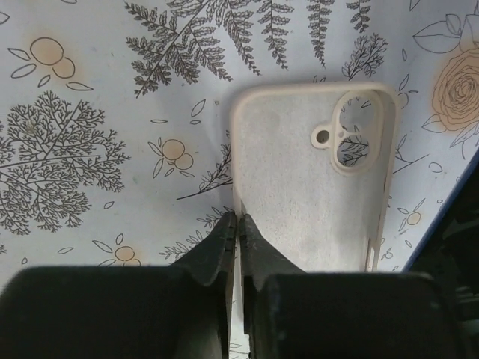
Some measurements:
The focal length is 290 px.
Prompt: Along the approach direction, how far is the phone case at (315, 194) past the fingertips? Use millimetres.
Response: It's 16mm.

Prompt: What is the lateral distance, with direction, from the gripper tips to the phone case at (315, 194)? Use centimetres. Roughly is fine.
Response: From here, 4cm right.

